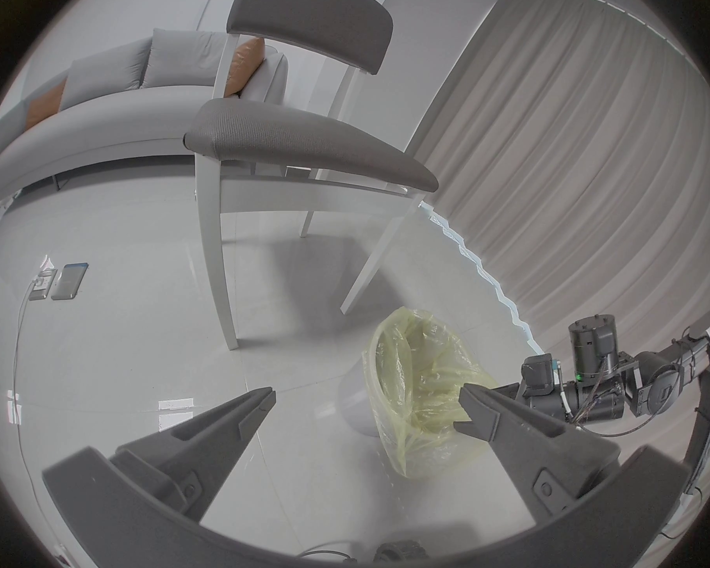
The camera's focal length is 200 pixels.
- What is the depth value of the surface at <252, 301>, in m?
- 0.52 metres
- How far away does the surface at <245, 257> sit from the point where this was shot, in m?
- 0.61 metres
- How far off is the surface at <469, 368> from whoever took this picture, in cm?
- 33 centimetres
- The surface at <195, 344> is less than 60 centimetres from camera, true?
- Yes
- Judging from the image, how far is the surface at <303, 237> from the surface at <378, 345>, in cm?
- 60 centimetres
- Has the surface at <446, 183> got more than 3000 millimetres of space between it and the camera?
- No
